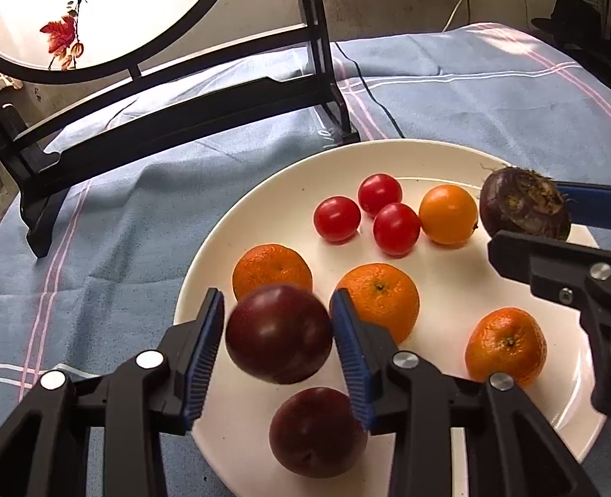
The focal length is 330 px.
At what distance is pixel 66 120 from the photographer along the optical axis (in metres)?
0.243

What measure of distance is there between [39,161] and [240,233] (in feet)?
0.954

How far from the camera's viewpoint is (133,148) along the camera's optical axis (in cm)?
29.0

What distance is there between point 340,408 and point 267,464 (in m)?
0.045

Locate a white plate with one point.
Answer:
(566, 422)

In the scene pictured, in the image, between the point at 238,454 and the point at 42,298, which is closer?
the point at 238,454

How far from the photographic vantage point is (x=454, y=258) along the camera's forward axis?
19.9 centimetres

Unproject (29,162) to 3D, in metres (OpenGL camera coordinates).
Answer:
(-0.306, 0.089, -0.263)

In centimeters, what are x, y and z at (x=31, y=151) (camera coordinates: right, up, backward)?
(-31.3, 10.4, -27.0)

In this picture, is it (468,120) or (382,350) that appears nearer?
(382,350)

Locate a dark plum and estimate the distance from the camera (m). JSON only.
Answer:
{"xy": [317, 433], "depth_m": 0.113}

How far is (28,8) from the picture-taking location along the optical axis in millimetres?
146

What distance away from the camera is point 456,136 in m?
0.284

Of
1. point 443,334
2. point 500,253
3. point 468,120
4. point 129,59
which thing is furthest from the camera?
point 468,120

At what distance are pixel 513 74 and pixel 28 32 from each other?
1.867ft

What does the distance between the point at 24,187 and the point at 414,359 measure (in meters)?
0.386

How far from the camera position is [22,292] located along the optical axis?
23.5 cm

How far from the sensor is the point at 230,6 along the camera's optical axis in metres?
0.730

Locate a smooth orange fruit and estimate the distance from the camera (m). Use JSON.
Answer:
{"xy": [449, 214], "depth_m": 0.189}

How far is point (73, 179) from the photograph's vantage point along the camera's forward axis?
293 mm
